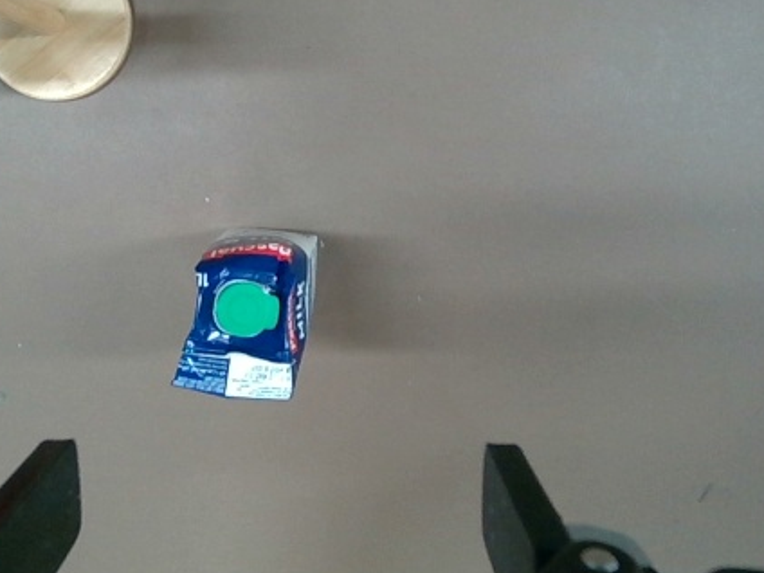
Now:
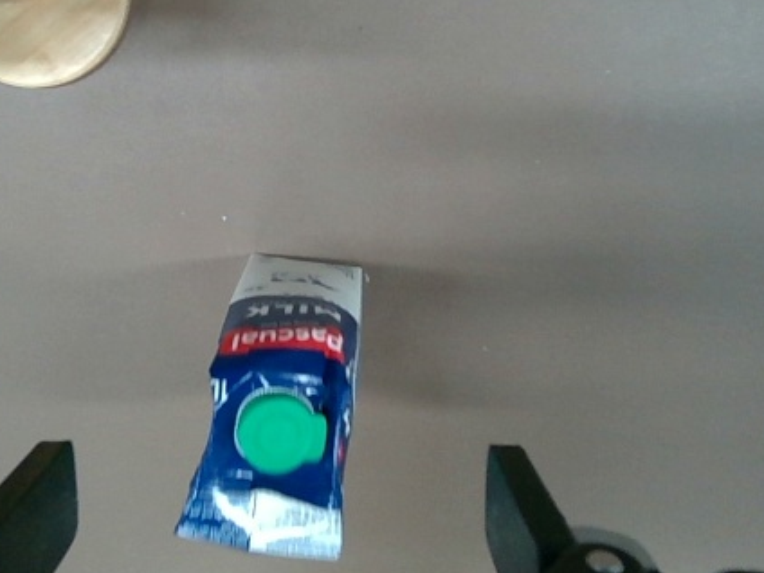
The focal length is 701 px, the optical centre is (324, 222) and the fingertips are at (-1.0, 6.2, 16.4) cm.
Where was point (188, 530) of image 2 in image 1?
[180, 382]
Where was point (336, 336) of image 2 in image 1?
[286, 247]
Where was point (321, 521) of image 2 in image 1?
[277, 373]
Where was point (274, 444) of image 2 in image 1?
[242, 316]
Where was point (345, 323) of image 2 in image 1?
[296, 251]
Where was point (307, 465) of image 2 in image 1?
[265, 332]
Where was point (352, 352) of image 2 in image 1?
[303, 274]
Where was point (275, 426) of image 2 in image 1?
[242, 303]
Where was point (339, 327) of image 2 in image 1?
[290, 247]
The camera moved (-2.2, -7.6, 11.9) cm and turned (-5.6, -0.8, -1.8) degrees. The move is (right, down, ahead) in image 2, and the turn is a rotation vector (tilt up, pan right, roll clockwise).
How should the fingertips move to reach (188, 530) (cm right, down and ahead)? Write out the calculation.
In image 1: (180, 382)
Lens distortion: small
Without the rotation = (180, 382) rotated by (5.6, 0.8, 1.8) degrees = (189, 307)
Disparity in y = 307 − 530 = -223 px
Pixels from centre = 307 − 222 = 85 px
Depth = (focal length × move down − pixels from centre × move ahead) / disparity = (701 × (-7.6) − 85 × 11.9) / (-223) = (-5327.6 − 1011.5) / (-223) = -6339.1 / (-223) = 28.4 cm
Right of the camera ≈ -5.6 cm
Down from the camera ≈ 12.6 cm
Offset = (right, down, depth) − fingertips = (-5.6, 12.6, 28.4) − (-1.0, 6.2, 16.4) = (-4.6, 6.4, 12.0) cm
Would the fingertips close on that exact spot? no
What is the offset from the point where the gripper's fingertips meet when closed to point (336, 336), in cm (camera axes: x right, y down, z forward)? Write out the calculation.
In image 1: (286, 247)
Lens distortion: small
Without the rotation = (286, 247) rotated by (5.6, 0.8, 1.8) degrees = (296, 177)
Disparity in y = 177 − 336 = -159 px
Pixels from centre = 177 − 222 = -45 px
Depth = (focal length × move down − pixels from centre × move ahead) / disparity = (701 × (-7.6) − (-45) × 11.9) / (-159) = (-5327.6 − (-535.5)) / (-159) = -4792.1 / (-159) = 30.1 cm
Right of the camera = (x − centre x) × depth / focal length = (336 − 324) × 30.1 / 701 = 0.5 cm
Down from the camera = (y − centre y) × depth / focal length = (336 − 222) × 30.1 / 701 = 4.9 cm
Offset = (right, down, depth) − fingertips = (0.5, 4.9, 30.1) − (-1.0, 6.2, 16.4) = (1.5, -1.3, 13.7) cm
Would the fingertips close on that exact spot? no
